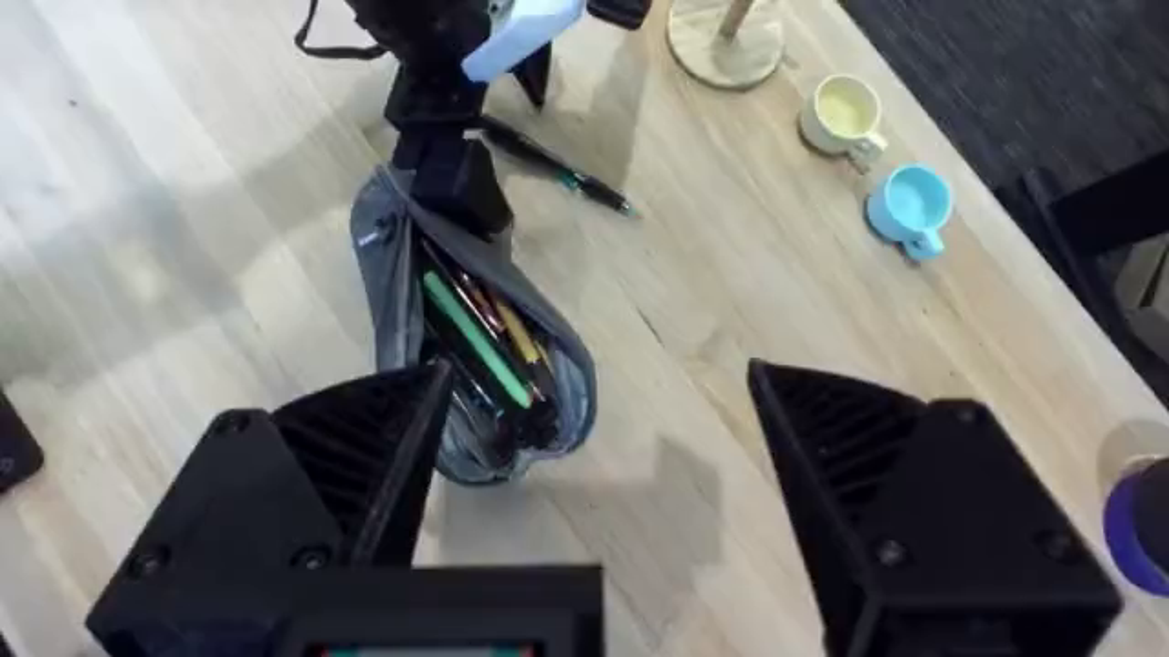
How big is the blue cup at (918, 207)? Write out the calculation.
True span: about 5.9 cm
Edge pixels: (893, 239), (941, 180)
Span in the image = sqrt((941 - 893)^2 + (239 - 180)^2) = 76 px
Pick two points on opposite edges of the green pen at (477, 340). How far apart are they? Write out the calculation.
True span: about 11.3 cm
Edge pixels: (424, 274), (530, 406)
Span in the image = sqrt((530 - 424)^2 + (406 - 274)^2) = 169 px
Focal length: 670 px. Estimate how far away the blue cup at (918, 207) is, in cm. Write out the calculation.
Depth = focal length * true span / span in the image = 670 * 5.9 / 76 = 52.0 cm
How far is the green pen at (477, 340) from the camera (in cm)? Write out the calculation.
Depth = focal length * true span / span in the image = 670 * 11.3 / 169 = 44.8 cm
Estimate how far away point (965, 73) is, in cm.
166.2
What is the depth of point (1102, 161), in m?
1.67
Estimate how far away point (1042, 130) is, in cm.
166.0
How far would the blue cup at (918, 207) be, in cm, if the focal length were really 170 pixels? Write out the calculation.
Depth = focal length * true span / span in the image = 170 * 5.9 / 76 = 13.2 cm
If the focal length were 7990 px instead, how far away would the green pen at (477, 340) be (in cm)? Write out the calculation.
Depth = focal length * true span / span in the image = 7990 * 11.3 / 169 = 534.2 cm
